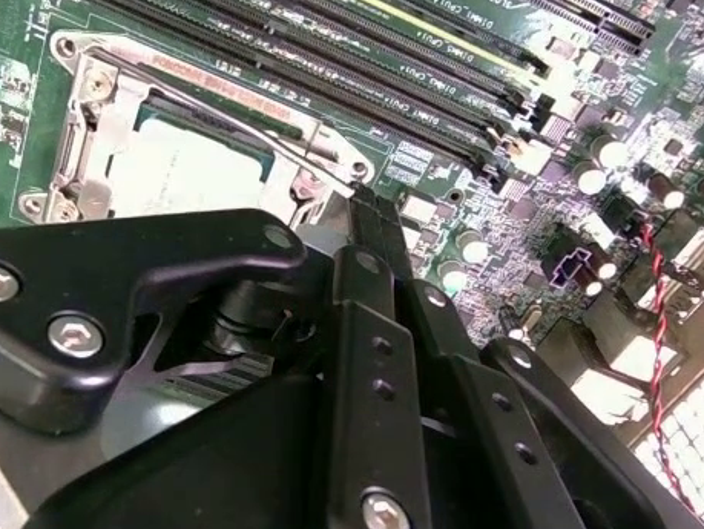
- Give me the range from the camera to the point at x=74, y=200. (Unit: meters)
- 0.189 meters.
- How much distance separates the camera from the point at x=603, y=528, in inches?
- 3.9 inches.
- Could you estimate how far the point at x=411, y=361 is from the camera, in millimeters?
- 95 millimeters.
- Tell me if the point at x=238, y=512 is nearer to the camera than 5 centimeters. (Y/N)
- N.
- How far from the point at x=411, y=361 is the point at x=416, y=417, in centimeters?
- 1.4 centimeters.
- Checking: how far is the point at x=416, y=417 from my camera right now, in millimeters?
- 82 millimeters.
